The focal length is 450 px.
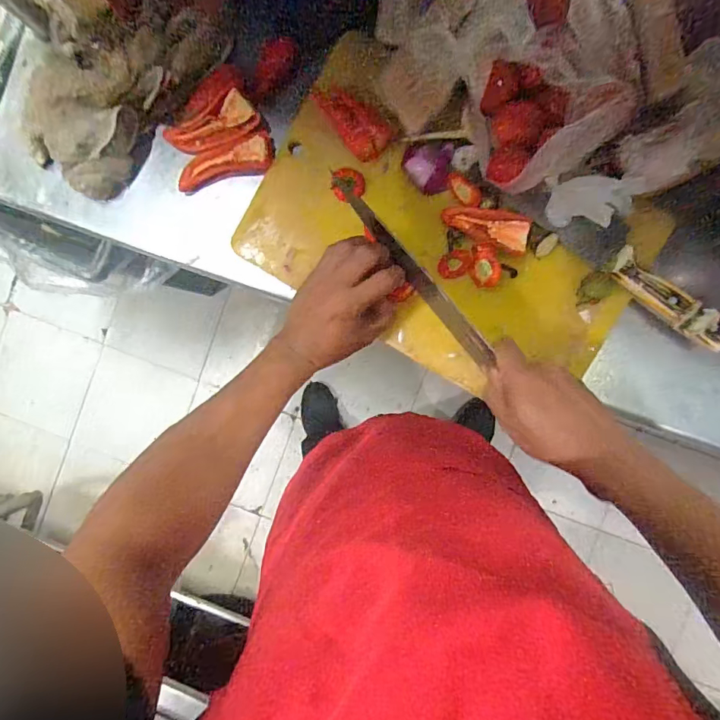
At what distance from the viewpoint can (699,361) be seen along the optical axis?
0.465m

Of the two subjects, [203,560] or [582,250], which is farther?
[203,560]

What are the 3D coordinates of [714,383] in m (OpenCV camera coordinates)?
(0.360, 0.024, 0.458)

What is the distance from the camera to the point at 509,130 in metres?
0.393

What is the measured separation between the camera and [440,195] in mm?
417

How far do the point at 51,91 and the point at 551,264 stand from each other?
47.1 centimetres

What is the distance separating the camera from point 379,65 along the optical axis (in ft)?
1.291

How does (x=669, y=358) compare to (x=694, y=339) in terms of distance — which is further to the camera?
(x=669, y=358)

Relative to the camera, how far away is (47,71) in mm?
387

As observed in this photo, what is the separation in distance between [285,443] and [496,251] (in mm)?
934

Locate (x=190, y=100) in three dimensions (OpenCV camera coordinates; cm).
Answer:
(-15.7, -23.9, 41.6)

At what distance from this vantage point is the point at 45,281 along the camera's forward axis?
2.421ft

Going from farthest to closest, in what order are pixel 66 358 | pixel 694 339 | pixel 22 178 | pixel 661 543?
1. pixel 66 358
2. pixel 22 178
3. pixel 694 339
4. pixel 661 543

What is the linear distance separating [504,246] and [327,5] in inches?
10.21

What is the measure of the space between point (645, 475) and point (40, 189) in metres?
0.593

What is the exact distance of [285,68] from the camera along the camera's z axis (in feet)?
1.355

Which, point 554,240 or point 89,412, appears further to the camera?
point 89,412

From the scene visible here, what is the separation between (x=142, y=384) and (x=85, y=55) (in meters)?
1.102

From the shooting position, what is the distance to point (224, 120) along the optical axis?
419 millimetres

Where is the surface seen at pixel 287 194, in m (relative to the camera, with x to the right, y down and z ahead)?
(-0.069, -0.159, 0.431)

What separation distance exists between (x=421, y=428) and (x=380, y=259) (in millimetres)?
271

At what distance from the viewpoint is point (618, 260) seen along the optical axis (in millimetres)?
402

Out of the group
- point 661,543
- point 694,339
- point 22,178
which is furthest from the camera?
point 22,178
